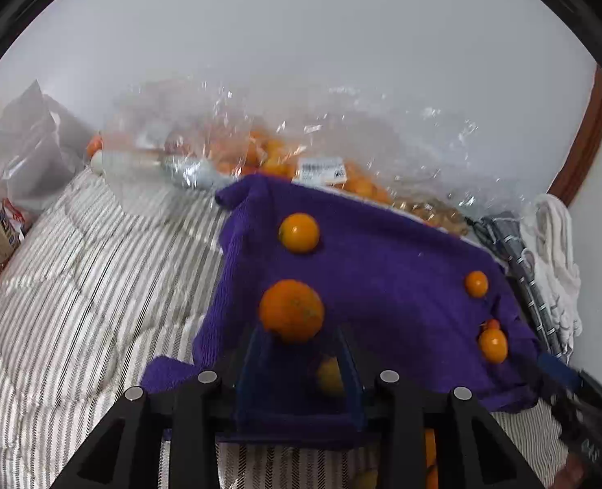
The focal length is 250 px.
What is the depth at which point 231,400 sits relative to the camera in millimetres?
69

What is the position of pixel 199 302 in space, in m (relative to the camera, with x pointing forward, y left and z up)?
(0.164, 0.072, -0.040)

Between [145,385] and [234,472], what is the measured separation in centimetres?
7.0

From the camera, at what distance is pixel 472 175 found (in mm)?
300

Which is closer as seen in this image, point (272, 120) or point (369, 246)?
point (369, 246)

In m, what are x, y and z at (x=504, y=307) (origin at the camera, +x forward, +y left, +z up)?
(0.220, -0.246, -0.069)

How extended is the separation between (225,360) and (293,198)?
174 mm

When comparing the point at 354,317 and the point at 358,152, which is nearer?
the point at 354,317

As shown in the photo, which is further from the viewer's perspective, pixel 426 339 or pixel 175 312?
pixel 426 339

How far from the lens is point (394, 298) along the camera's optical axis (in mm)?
212

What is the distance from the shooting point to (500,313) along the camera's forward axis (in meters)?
0.22

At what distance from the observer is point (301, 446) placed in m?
0.11

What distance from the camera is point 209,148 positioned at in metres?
0.23

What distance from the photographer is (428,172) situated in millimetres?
319

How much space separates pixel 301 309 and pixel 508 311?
0.847 feet

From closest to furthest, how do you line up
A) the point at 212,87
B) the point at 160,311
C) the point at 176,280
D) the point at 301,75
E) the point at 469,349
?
the point at 160,311
the point at 176,280
the point at 469,349
the point at 212,87
the point at 301,75

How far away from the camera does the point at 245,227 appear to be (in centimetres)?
17.7

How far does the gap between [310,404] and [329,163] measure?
263 mm

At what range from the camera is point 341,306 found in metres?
0.19

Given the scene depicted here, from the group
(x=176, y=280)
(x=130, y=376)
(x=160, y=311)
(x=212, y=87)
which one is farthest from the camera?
(x=212, y=87)

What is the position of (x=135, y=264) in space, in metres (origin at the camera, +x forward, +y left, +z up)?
(0.167, 0.131, -0.013)

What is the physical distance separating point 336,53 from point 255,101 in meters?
0.14

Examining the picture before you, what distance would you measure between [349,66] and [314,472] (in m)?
0.43
